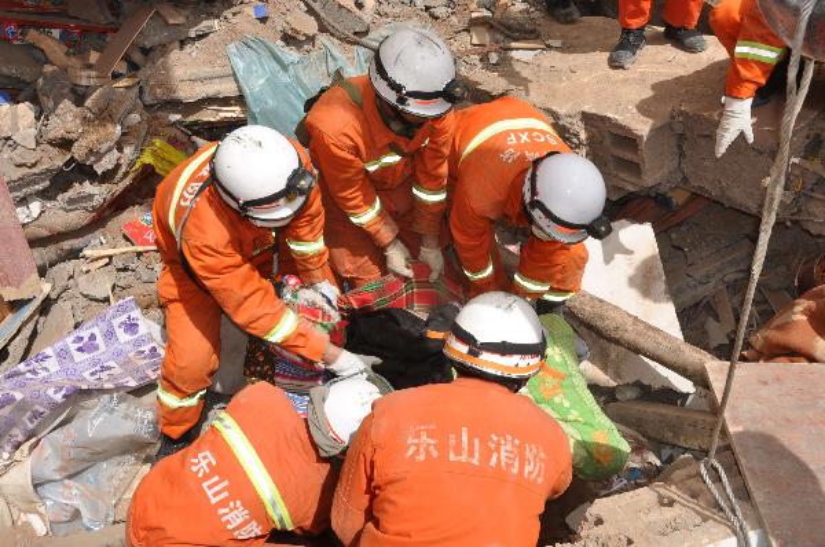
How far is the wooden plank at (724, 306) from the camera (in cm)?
663.3
